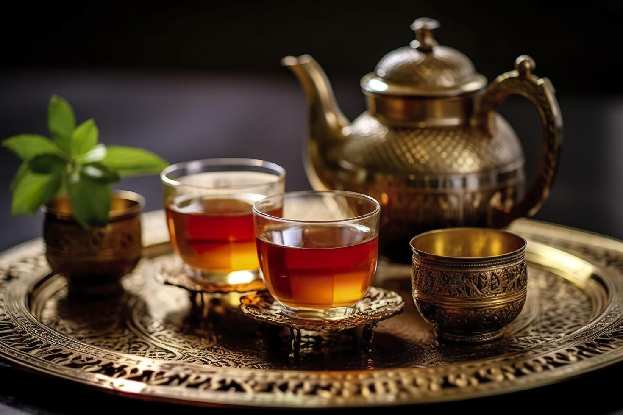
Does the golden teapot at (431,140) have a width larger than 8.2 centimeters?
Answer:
yes
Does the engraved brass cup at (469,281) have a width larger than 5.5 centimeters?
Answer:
yes
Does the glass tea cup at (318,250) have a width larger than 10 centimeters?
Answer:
no
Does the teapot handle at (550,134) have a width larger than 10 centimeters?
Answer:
no
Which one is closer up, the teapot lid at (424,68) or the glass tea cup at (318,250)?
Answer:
the glass tea cup
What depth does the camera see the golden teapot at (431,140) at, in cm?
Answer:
88.6 centimeters
